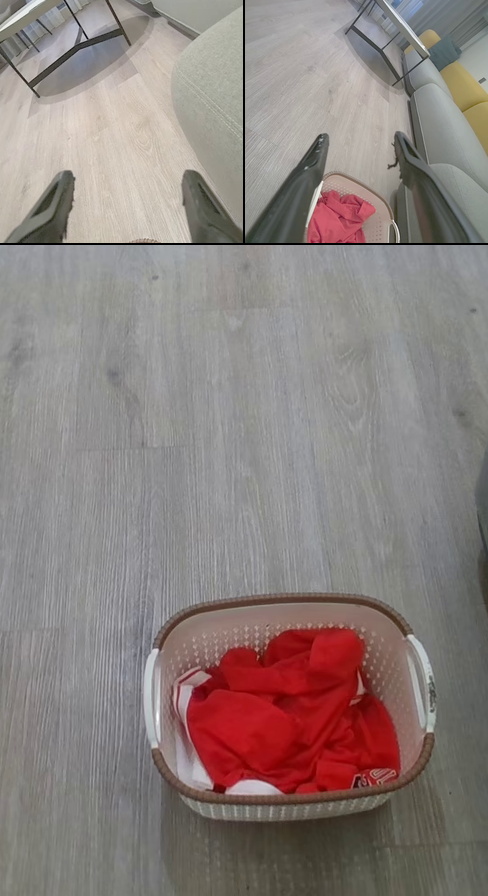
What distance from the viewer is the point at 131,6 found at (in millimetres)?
2367

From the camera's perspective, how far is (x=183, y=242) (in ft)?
1.93

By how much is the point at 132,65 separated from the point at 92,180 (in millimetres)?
748

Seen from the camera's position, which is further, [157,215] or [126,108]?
[126,108]

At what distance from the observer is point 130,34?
1.84 meters

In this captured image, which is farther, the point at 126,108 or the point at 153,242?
the point at 126,108

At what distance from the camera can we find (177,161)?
0.78 meters

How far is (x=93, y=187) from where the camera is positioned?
89.5cm

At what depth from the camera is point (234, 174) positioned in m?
0.33

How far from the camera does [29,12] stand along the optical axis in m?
1.60

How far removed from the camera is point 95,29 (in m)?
2.44

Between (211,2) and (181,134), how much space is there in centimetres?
40.0

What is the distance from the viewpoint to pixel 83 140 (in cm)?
115.3

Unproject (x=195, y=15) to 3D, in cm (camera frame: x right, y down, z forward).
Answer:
(26.5, -38.1, 99.5)

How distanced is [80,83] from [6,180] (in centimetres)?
70.0

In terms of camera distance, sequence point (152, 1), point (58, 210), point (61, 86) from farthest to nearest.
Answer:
point (61, 86), point (152, 1), point (58, 210)

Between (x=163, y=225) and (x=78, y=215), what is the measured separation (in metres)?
0.30

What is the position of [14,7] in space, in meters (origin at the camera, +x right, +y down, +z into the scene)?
(-1.186, -1.252, 3.083)

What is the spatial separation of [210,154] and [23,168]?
41.16 inches

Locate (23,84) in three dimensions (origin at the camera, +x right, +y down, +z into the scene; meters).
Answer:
(-0.845, -0.316, 2.402)

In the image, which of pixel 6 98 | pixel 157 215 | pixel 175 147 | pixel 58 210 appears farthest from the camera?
pixel 6 98

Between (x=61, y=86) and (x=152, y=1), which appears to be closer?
(x=152, y=1)

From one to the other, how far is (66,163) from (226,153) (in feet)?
2.75
